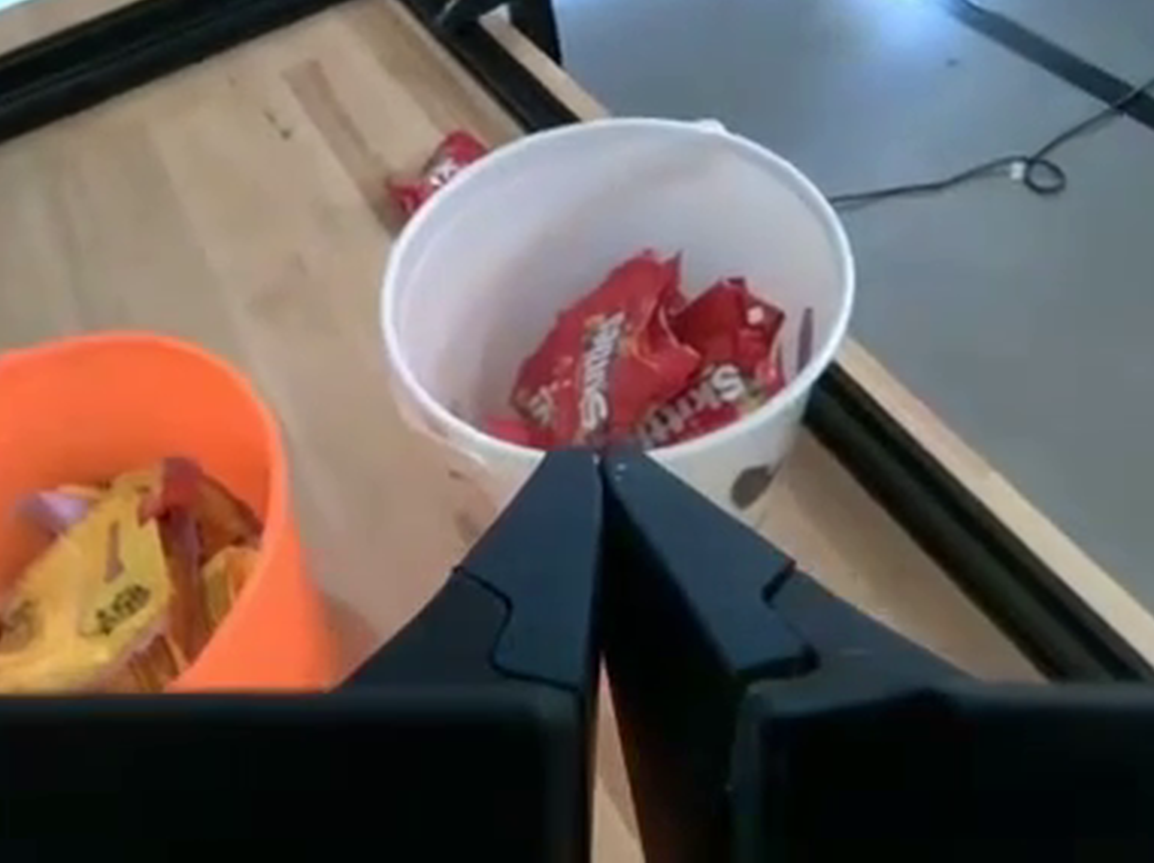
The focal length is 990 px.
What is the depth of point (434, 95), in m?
0.58
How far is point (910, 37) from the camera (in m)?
1.97
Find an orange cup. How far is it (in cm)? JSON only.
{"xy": [86, 407], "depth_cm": 33.4}
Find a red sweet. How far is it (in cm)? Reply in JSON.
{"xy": [610, 364], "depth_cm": 33.7}
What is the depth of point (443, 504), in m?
0.40
